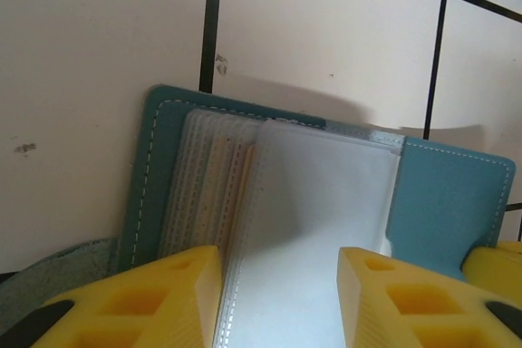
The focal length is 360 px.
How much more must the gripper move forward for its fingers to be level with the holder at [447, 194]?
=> 0.052 m
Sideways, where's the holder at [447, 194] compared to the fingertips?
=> 0.070 m to the right
